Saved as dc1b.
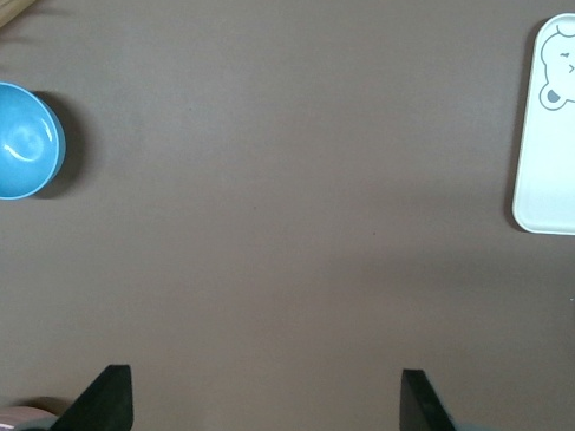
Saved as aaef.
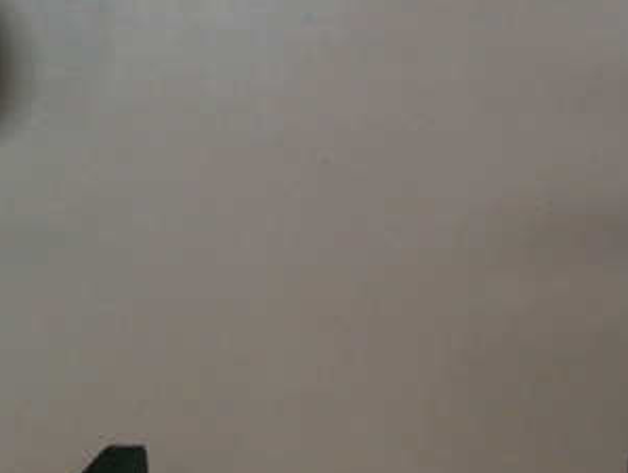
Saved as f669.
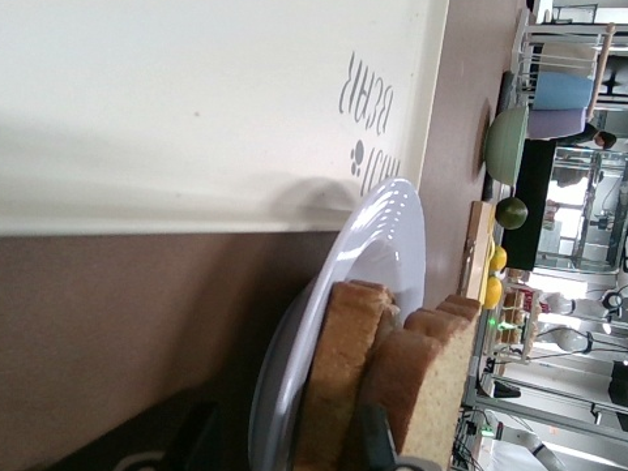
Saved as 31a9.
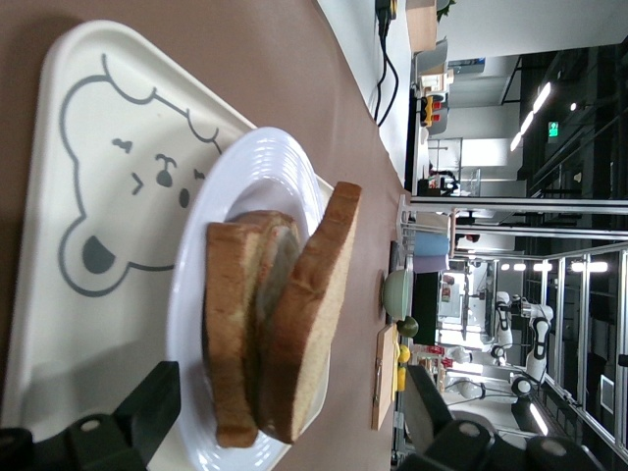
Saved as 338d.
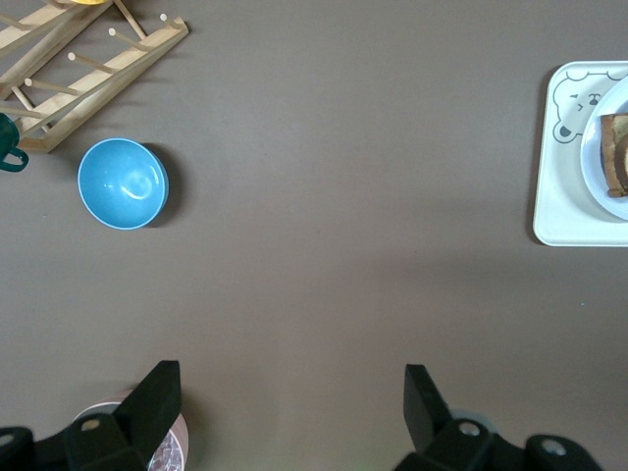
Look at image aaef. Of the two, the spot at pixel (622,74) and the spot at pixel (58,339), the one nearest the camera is the spot at pixel (622,74).
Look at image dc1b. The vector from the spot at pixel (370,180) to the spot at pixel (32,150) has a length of 419 mm.
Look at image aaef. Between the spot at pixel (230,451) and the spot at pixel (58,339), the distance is 146 mm.
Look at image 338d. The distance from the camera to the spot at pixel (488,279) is 602 mm.
